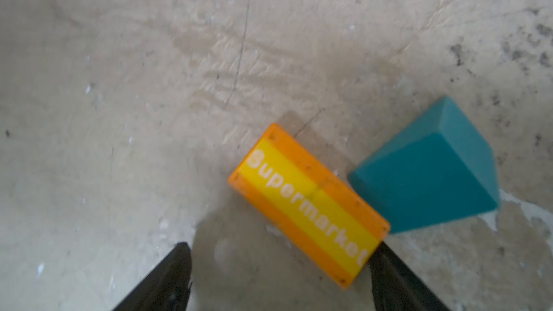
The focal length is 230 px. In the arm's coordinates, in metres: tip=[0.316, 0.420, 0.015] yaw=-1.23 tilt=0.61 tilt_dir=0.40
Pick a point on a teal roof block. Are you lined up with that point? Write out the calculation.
Teal roof block: at (423, 176)
Going straight down, the gripper lands at: (276, 251)
Offset right in the picture ≈ 0.053 m
Offset up in the picture ≈ 0.031 m
Picture right, in the arm's axes = (cos(yaw), sin(yaw)) = (cos(-1.23), sin(-1.23)) = (0.334, -0.942)
Picture up, in the arm's axes = (-sin(yaw), cos(yaw)) = (0.942, 0.334)
Move = offset right · picture right + offset up · picture up = 0.053 · (0.334, -0.942) + 0.031 · (0.942, 0.334) = (0.047, -0.040) m
Target = tip + move = (0.316, 0.420) + (0.047, -0.040) = (0.363, 0.380) m
Length of the move = √(0.047² + (-0.040)²) = 0.062 m
Lined up (within 0.02 m)? 0.062 ≥ 0.02, so no
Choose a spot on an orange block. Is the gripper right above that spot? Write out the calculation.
Orange block: at (309, 204)
Going straight down, the gripper lands at: (276, 251)
Offset right in the picture ≈ 0.014 m
Offset up in the picture ≈ 0.021 m
Picture right, in the arm's axes = (cos(yaw), sin(yaw)) = (cos(-1.23), sin(-1.23)) = (0.334, -0.942)
Picture up, in the arm's axes = (-sin(yaw), cos(yaw)) = (0.942, 0.334)
Move = offset right · picture right + offset up · picture up = 0.014 · (0.334, -0.942) + 0.021 · (0.942, 0.334) = (0.024, -0.006) m
Target = tip + move = (0.316, 0.420) + (0.024, -0.006) = (0.340, 0.414) m
Length of the move = √(0.024² + (-0.006)²) = 0.025 m
Lined up (within 0.02 m)? 0.025 ≥ 0.02, so no
